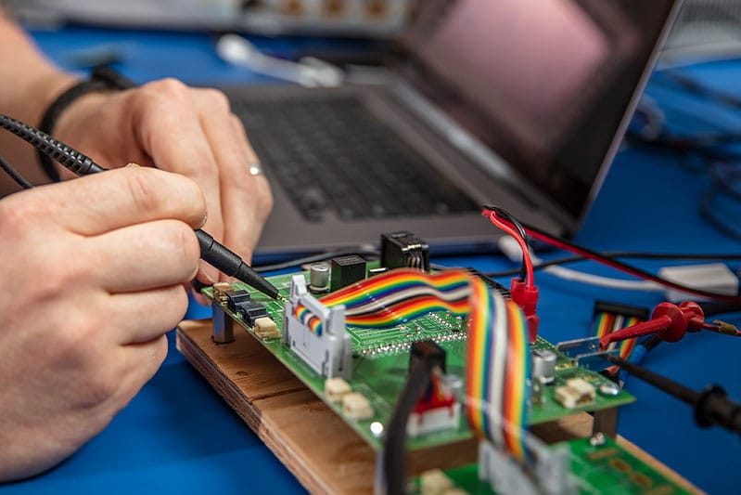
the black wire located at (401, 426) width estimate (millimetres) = 7
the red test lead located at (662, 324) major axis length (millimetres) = 52
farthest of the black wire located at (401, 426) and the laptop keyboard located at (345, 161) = laptop keyboard
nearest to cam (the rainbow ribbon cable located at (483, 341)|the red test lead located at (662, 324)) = rainbow ribbon cable
